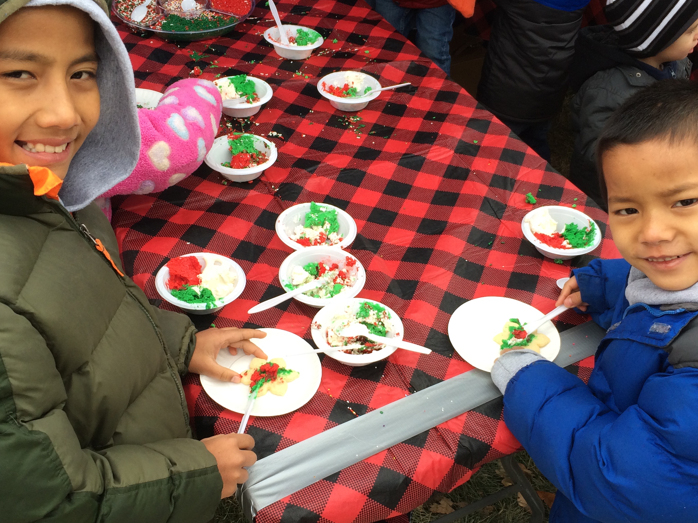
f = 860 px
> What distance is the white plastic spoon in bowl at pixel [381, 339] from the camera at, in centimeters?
108.9 cm
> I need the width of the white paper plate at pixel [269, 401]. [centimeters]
14.5 cm
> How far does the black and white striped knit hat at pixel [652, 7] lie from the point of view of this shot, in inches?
65.6 in
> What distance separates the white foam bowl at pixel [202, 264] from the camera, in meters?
1.192 m
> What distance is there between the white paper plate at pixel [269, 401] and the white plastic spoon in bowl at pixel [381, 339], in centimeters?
16.1 cm
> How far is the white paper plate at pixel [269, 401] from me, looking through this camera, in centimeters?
104.7 cm
